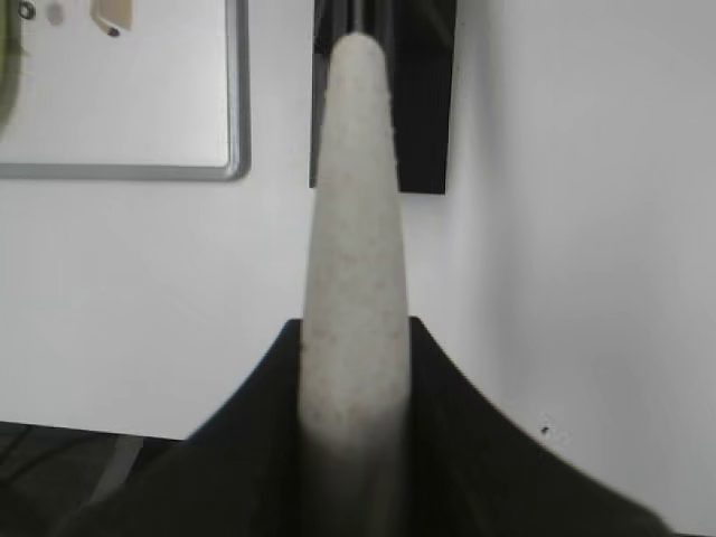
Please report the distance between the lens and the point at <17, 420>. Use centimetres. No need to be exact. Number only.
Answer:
35
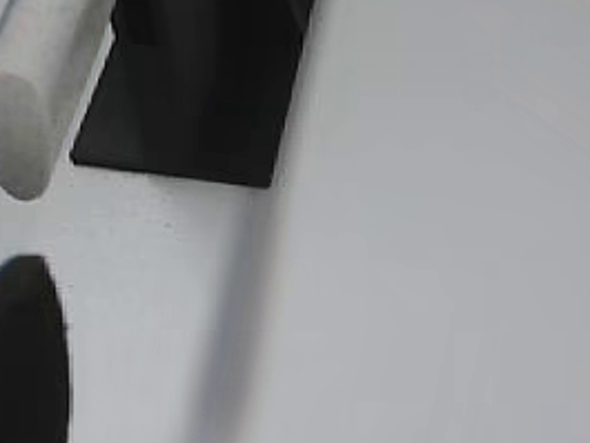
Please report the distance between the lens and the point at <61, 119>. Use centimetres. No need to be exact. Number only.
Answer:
27
